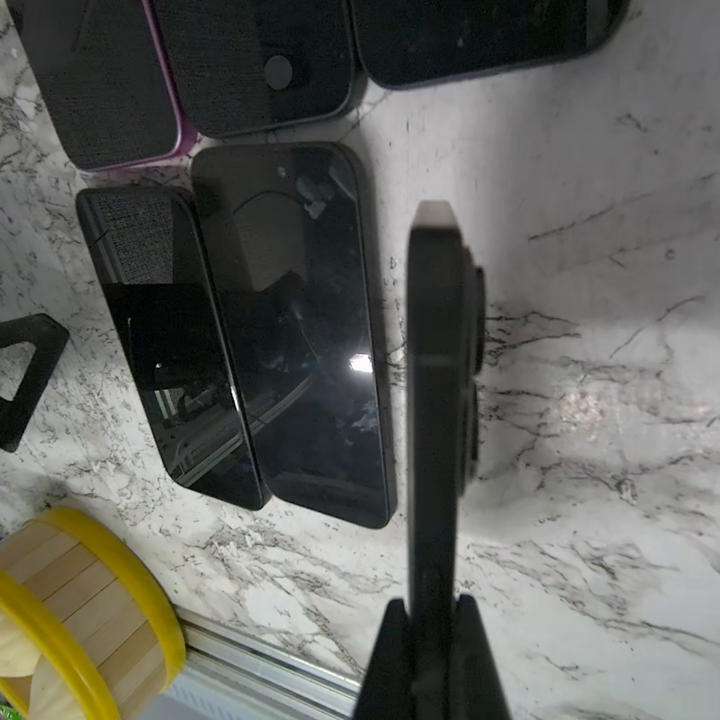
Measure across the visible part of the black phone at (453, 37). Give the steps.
True size ~ 6.6 cm
Edges: (355, 37), (607, 37)
Size in pixels = 607 - 355 = 252 px
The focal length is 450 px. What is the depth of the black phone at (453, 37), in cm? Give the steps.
Depth = focal length * true size / size in pixels = 450 * 6.6 / 252 = 11.8 cm
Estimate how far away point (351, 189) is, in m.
0.138
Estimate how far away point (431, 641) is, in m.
0.074
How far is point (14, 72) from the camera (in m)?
0.189
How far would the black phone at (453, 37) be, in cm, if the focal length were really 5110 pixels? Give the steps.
Depth = focal length * true size / size in pixels = 5110 * 6.6 / 252 = 133.8 cm
